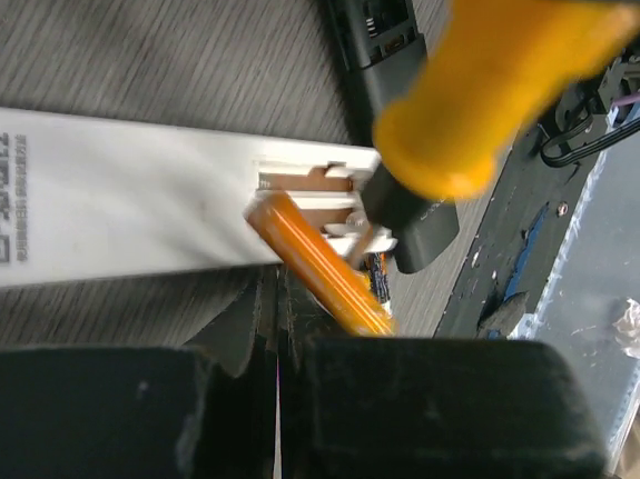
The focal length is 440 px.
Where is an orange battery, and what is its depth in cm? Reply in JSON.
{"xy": [340, 288], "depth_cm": 10.1}
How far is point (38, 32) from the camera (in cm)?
9.9
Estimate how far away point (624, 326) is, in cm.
44.7
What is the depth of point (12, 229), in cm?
8.6
